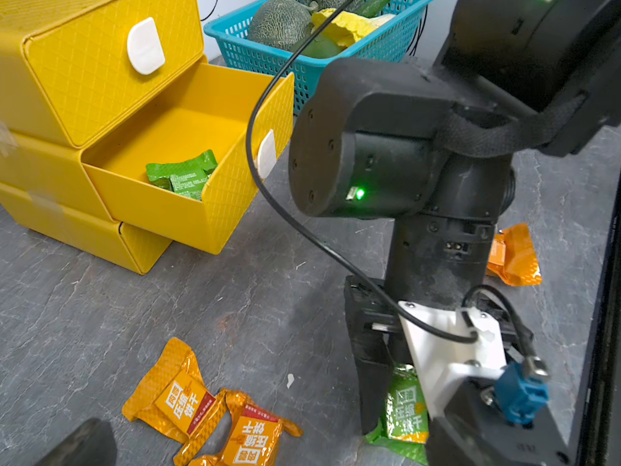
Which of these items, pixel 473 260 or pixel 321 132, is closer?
pixel 321 132

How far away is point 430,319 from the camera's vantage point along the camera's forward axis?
7.82 inches

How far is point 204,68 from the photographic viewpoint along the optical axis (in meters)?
0.363

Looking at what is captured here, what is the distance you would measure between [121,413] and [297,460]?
0.148 metres

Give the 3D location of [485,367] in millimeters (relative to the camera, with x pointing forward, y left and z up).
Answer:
(160, -76, -56)

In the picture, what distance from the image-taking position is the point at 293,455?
0.253 m

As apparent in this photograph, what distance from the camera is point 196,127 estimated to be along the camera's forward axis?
38.9cm

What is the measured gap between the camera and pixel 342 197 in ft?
0.512

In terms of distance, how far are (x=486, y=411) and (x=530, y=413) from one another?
0.050 ft

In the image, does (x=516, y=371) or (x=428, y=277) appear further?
(x=428, y=277)

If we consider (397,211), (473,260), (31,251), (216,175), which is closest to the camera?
(397,211)

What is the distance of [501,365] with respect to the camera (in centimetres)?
16.3

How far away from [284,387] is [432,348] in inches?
5.92

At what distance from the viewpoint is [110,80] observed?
255mm

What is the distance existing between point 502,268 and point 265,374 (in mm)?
248

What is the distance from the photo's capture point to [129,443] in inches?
9.81

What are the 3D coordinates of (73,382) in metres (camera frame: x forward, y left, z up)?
(0.275, 0.212, -0.125)

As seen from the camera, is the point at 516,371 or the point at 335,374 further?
the point at 335,374

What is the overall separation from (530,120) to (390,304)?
0.102 m

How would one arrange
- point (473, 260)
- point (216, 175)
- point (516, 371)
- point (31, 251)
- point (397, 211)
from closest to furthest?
point (516, 371)
point (397, 211)
point (473, 260)
point (216, 175)
point (31, 251)

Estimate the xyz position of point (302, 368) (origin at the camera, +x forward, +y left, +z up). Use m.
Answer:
(0.295, 0.009, -0.111)

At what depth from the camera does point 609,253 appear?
0.401 metres

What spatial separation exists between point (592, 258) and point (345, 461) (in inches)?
12.61
